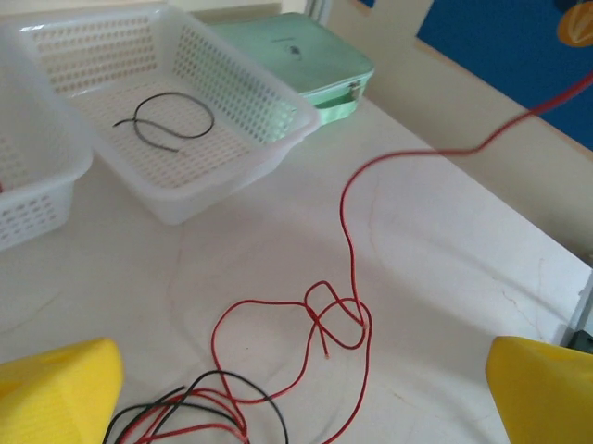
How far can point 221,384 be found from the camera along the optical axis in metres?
0.346

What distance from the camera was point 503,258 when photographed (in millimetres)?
554

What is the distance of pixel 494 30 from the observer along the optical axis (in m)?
0.599

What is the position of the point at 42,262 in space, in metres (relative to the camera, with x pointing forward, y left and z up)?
(0.374, 0.264, -0.042)

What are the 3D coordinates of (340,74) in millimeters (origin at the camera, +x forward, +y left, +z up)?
(601, -72, 244)

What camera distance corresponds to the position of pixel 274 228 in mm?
479

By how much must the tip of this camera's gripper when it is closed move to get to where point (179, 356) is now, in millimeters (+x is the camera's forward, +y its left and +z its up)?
(258, 116, -96)

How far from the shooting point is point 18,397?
0.065 m

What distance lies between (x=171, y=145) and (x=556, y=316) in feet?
1.950

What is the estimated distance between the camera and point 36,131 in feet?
1.305

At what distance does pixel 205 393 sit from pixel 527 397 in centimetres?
31.7

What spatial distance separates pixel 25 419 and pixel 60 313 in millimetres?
341

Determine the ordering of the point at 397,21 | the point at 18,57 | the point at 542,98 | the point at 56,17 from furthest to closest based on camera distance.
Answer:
1. the point at 397,21
2. the point at 542,98
3. the point at 56,17
4. the point at 18,57

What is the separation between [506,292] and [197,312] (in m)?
0.421

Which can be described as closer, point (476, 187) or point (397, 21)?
point (476, 187)

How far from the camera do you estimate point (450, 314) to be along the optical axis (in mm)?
464

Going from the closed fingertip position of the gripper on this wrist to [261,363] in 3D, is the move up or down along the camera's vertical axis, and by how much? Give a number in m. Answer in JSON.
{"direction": "down", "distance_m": 0.109}

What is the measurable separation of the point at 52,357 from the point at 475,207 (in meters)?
0.643

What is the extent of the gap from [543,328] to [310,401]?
1.140 ft

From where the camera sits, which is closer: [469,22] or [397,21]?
[469,22]

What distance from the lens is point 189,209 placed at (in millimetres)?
418

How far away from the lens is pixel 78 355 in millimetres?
81

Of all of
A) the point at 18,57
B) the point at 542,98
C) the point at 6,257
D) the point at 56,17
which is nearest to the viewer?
the point at 6,257

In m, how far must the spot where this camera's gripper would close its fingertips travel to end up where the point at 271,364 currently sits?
0.298

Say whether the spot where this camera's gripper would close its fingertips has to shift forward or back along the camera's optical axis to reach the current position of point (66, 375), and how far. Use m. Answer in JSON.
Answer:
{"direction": "back", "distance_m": 0.019}

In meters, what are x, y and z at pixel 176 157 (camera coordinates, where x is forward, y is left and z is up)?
(0.503, 0.167, 0.088)

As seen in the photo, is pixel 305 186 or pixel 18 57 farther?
pixel 305 186
